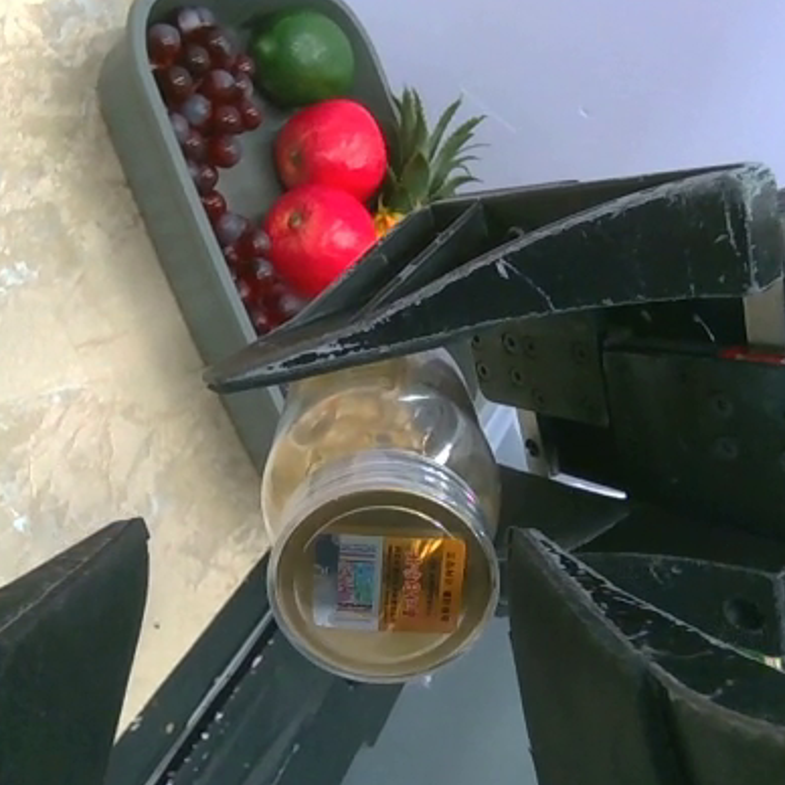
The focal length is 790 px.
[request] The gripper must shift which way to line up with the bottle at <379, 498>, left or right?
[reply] Right
